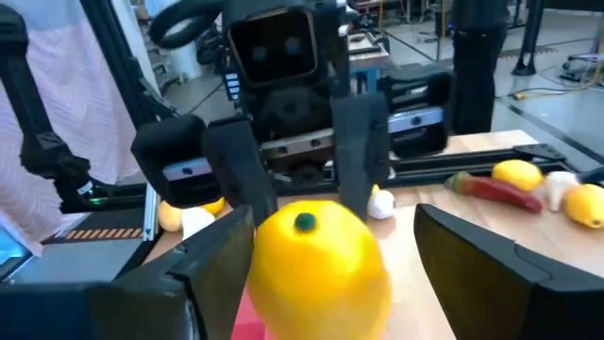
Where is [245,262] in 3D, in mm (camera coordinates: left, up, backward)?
(17, -29, -97)

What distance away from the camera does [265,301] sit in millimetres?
97

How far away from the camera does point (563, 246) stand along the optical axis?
1.308 ft

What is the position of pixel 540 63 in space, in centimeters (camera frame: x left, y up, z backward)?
(-283.0, 126.4, -360.6)

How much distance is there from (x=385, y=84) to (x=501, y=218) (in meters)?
0.404

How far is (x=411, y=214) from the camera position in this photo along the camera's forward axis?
50.4cm

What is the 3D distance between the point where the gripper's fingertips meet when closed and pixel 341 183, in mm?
31

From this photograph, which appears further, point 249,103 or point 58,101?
point 58,101

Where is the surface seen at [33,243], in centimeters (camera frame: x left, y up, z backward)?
(157.1, -42.5, -179.3)

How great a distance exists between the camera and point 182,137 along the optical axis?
0.169 meters

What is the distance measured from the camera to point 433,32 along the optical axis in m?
4.553

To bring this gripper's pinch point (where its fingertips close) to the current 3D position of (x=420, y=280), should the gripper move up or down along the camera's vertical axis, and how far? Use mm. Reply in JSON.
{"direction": "down", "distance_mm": 121}

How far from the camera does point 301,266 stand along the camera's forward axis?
0.091 meters

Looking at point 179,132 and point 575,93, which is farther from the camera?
point 575,93

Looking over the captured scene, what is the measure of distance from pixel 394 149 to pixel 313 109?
6.0 cm

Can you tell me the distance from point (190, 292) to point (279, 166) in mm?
134

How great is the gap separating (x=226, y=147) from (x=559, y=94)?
3822mm

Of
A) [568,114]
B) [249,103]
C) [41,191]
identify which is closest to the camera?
[249,103]

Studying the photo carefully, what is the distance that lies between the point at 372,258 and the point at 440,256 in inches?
0.79

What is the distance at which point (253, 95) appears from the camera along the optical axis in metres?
0.173

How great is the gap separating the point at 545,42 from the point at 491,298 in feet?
17.525

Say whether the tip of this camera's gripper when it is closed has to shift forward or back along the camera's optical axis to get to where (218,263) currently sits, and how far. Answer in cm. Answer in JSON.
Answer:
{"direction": "back", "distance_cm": 3.3}

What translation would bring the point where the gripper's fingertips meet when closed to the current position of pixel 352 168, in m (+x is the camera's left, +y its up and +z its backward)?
(-0.013, 0.019, -0.031)

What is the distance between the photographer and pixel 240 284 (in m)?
0.093

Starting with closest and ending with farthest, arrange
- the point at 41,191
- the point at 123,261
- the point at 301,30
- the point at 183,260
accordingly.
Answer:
the point at 183,260
the point at 301,30
the point at 123,261
the point at 41,191

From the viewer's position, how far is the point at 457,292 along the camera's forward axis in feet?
0.266

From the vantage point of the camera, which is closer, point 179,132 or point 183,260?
point 183,260
